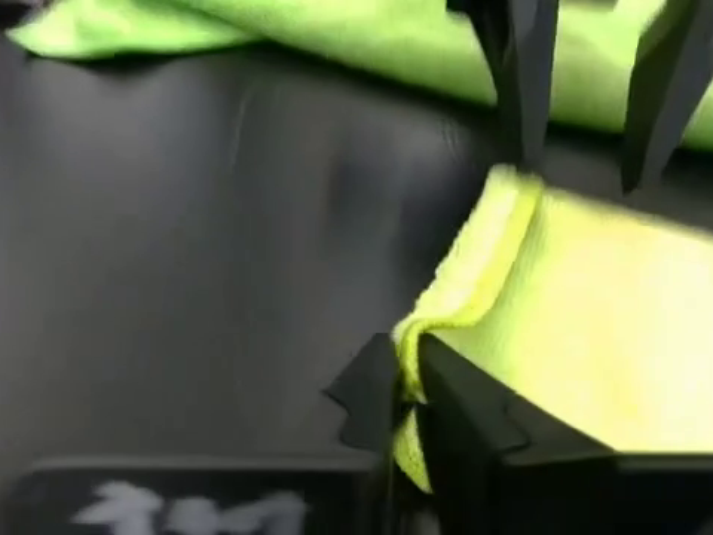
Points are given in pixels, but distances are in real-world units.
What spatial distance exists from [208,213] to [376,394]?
11.6cm

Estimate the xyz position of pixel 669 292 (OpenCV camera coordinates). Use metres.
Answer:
(0.100, 0.008, 0.152)

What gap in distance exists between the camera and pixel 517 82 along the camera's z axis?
0.452 ft

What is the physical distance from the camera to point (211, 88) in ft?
0.697

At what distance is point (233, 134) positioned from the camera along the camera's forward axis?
195 millimetres

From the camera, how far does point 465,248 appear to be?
0.489 ft

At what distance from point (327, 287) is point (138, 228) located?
6.8 centimetres

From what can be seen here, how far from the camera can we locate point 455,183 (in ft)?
0.606

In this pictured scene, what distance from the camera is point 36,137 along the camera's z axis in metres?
0.186

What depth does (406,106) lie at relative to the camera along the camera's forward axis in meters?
0.214

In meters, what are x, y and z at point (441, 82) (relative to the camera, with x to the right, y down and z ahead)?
(0.038, -0.083, 0.216)

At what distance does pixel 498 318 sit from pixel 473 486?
3.14 inches

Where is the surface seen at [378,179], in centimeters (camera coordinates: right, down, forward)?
(0.8, -3.4, 18.3)

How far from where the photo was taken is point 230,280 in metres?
0.151

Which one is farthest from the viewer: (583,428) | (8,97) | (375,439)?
(8,97)

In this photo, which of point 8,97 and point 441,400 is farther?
point 8,97

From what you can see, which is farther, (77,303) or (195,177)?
(195,177)

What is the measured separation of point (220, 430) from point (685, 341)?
0.136 metres

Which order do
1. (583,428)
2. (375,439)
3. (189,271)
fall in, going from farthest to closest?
(189,271)
(583,428)
(375,439)

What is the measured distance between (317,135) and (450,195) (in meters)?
0.061

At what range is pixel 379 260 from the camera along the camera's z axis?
0.523 feet

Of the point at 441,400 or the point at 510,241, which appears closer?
the point at 441,400
